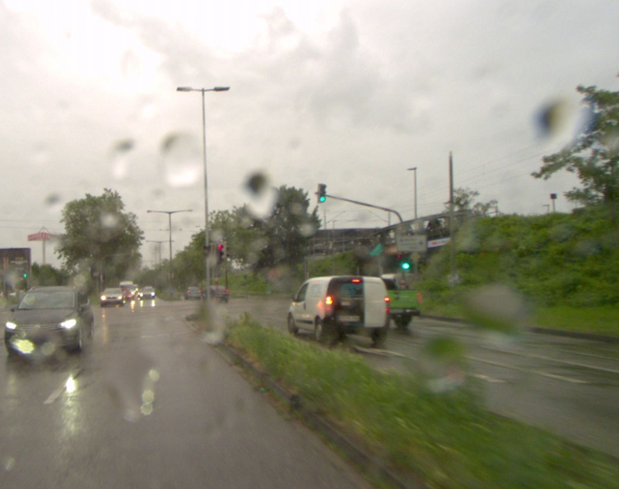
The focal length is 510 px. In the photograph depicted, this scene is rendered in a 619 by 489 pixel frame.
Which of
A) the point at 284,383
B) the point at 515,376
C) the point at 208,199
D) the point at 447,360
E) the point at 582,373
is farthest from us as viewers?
the point at 208,199

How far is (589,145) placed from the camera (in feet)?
114

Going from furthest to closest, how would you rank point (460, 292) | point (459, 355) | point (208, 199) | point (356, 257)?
point (356, 257)
point (460, 292)
point (208, 199)
point (459, 355)

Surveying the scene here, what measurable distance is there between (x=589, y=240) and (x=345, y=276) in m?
41.9

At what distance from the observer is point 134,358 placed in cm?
1077

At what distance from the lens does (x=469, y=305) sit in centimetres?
3180

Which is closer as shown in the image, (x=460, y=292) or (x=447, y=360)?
(x=447, y=360)

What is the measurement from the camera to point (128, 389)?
747cm

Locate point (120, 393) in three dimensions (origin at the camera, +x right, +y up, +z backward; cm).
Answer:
(-288, -226, -719)

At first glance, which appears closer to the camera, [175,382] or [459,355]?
[175,382]

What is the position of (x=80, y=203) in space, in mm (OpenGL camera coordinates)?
(-27029, 5258, -55819)

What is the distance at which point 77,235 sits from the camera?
57.4 meters

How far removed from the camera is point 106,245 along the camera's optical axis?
57669 millimetres

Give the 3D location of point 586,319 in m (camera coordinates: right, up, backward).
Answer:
(9.48, -2.93, -22.94)

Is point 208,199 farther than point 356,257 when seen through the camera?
No

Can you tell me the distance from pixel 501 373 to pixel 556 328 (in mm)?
11018

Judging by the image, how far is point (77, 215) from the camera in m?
55.5

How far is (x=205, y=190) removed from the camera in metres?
22.7

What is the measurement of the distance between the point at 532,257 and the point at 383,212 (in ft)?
46.3

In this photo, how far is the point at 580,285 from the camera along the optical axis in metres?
28.0

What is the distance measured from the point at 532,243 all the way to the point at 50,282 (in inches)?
1951

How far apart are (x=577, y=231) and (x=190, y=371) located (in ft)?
112

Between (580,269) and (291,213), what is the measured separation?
52455 mm
